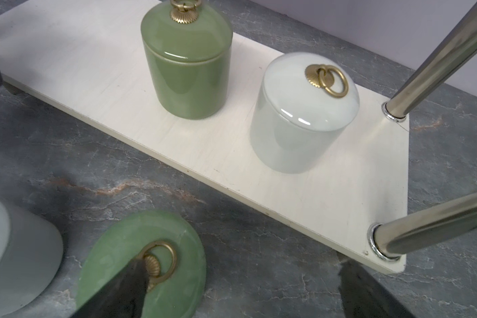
> If someone behind the camera can't find the green canister at pixel column 186, row 30, should I say check to the left or right of the glossy white ceramic canister at pixel column 304, row 108?
left
> Horizontally speaking, is the green canister at pixel column 186, row 30 between the glossy white ceramic canister at pixel column 304, row 108 and the right edge of the image?
no
